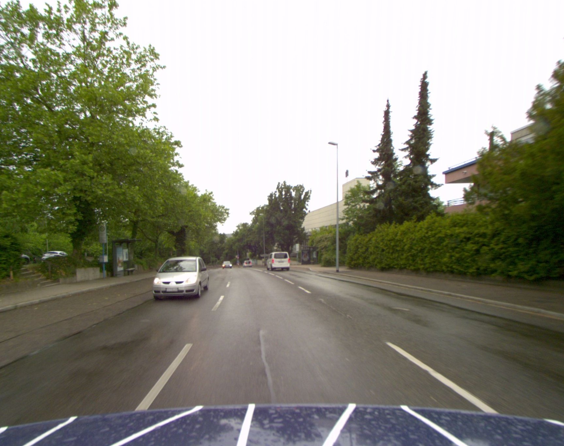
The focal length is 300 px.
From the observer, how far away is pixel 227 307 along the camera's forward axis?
8878mm

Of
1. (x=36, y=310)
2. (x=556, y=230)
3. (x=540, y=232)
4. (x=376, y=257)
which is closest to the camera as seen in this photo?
(x=36, y=310)

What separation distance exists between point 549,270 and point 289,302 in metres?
8.61

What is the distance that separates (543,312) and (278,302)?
6.89 metres

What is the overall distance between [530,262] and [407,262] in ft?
24.4

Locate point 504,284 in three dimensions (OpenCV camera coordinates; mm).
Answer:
(8617, 2487, 12459)

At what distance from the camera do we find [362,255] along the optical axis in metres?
24.8

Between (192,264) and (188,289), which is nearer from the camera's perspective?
(188,289)

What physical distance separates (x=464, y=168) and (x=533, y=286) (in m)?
16.2

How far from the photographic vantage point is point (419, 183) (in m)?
23.0

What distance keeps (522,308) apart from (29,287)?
17.6m

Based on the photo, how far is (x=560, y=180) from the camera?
326 inches

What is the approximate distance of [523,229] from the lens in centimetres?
1161

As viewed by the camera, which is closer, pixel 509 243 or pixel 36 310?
pixel 36 310

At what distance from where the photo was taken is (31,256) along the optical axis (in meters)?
13.6

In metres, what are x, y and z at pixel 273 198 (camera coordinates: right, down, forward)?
(-2.16, -4.52, 58.90)

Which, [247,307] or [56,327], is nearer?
[56,327]

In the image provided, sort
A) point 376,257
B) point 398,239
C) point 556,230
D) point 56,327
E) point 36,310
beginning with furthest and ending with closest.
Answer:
point 376,257 → point 398,239 → point 556,230 → point 36,310 → point 56,327

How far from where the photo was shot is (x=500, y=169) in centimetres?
992

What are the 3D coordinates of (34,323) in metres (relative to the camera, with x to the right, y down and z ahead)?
(-6.43, 2.58, 6.83)

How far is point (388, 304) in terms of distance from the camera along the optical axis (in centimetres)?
939

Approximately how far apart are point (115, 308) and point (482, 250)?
14.5m

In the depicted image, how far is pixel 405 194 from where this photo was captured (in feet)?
77.7
